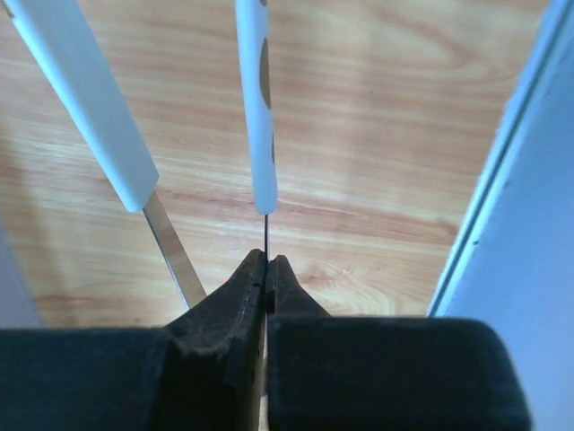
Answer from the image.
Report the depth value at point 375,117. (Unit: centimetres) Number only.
24.2
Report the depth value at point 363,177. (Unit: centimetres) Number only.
25.9
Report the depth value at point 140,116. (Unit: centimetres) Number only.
22.7
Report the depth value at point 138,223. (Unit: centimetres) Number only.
25.5
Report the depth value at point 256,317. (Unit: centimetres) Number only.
8.7
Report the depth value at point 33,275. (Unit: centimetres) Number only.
26.2
